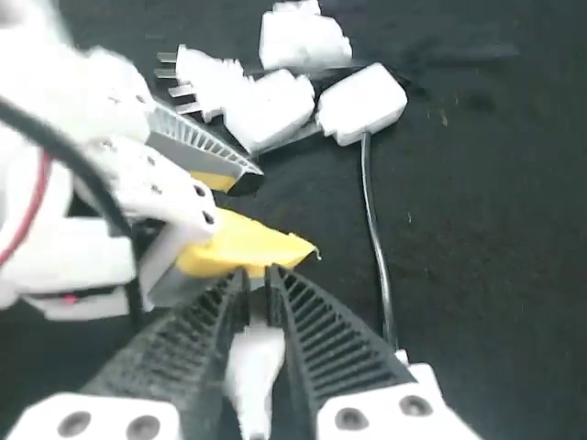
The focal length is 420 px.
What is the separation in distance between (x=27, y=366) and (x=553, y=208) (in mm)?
304

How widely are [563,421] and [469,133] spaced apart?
0.573 ft

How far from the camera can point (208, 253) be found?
0.114 m

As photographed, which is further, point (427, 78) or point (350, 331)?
point (427, 78)

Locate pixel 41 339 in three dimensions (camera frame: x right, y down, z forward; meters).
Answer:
(-0.115, 0.059, 0.196)

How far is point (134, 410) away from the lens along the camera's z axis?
72 mm

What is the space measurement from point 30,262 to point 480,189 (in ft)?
0.812

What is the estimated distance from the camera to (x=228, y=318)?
10.7cm

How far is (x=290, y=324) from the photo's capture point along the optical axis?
10.0 cm

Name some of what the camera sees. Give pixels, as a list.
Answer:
- blurred white plug (252, 359)

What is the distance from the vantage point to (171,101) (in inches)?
10.05

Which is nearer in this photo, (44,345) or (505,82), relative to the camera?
(44,345)

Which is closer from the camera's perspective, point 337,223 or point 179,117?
point 179,117

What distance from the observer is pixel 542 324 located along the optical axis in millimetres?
232

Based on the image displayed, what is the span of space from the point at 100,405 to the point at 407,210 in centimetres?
20.8

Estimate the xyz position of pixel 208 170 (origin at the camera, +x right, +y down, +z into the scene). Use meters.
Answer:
(-0.029, -0.015, 0.150)

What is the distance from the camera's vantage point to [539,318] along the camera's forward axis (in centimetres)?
23.3

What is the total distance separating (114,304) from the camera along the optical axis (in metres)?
0.109
